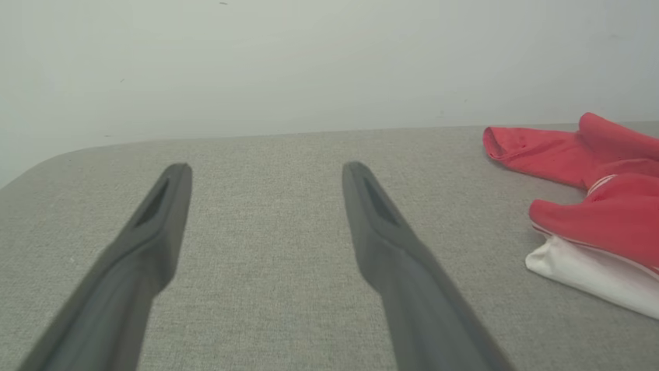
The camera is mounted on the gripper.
Tell me the distance from the viewpoint to the spot at pixel (592,313). I need it in centimeters.
=> 26.4 cm
Check whether the distance from the camera to the spot at pixel (65,61) is below 100 cm. Reply YES or NO.
=> YES
So how far is the spot at pixel (252,108) from the spot at pixel (2,7), in centimeters?
=> 47.6 cm
Need depth of the spot at pixel (474,140) from the camera. I need it in centimeters.
=> 47.4 cm
For this image, determine the depth of the spot at pixel (252,108). I need it in centimeters.
=> 69.2 cm
Based on this photo, what's the distance between the spot at pixel (65,61) and the spot at pixel (474,140), in centimeters?
=> 69.2 cm
